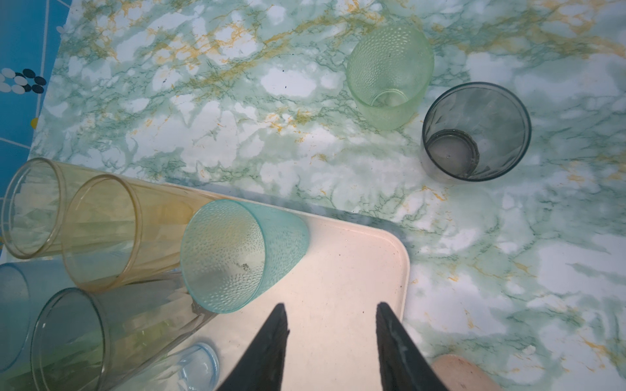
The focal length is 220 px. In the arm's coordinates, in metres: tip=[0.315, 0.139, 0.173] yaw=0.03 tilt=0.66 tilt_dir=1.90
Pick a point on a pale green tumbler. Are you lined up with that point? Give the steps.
Pale green tumbler: pixel (389, 78)
Going straight down, the gripper lands at: (357, 263)
Error right in the picture ≈ 0.042 m
Error up in the picture ≈ 0.196 m
Picture right, in the arm's axes = (cos(yaw), sin(yaw)) = (cos(0.03), sin(0.03)) = (1.000, 0.030)
Picture up, in the arm's axes = (-sin(yaw), cos(yaw)) = (-0.030, 1.000)
Move = error right · picture right + error up · picture up = 0.042 · (1.000, 0.030) + 0.196 · (-0.030, 1.000) = (0.036, 0.197) m
Goal = tip + move = (0.315, 0.139) + (0.036, 0.197) = (0.351, 0.336) m
Length of the move = √(0.036² + 0.197²) = 0.200 m
Lined up (within 0.02 m)? 0.200 ≥ 0.02, so no
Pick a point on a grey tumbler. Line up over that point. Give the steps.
Grey tumbler: pixel (474, 132)
Going straight down, the gripper lands at: (357, 263)
Error right in the picture ≈ 0.123 m
Error up in the picture ≈ 0.128 m
Picture right, in the arm's axes = (cos(yaw), sin(yaw)) = (cos(0.03), sin(0.03)) = (1.000, 0.030)
Picture up, in the arm's axes = (-sin(yaw), cos(yaw)) = (-0.030, 1.000)
Move = error right · picture right + error up · picture up = 0.123 · (1.000, 0.030) + 0.128 · (-0.030, 1.000) = (0.119, 0.132) m
Goal = tip + move = (0.315, 0.139) + (0.119, 0.132) = (0.434, 0.271) m
Length of the move = √(0.119² + 0.132²) = 0.178 m
Lined up to begin with (within 0.02 m)? 0.178 ≥ 0.02, so no
